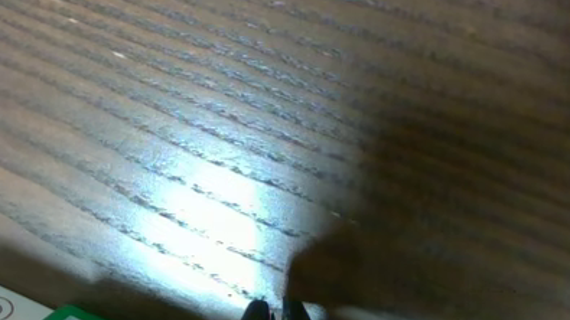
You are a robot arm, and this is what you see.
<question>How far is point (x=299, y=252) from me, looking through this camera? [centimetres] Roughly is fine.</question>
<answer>It's about 10 centimetres away.</answer>
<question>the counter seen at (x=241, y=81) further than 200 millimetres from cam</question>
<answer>no</answer>
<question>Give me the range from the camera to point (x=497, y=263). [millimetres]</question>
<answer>Maybe 95 millimetres.</answer>
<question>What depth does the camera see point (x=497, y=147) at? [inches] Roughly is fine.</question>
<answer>4 inches or so.</answer>
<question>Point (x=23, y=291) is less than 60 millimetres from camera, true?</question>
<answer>no</answer>
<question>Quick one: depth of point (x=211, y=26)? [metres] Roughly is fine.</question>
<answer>Approximately 0.10 metres.</answer>
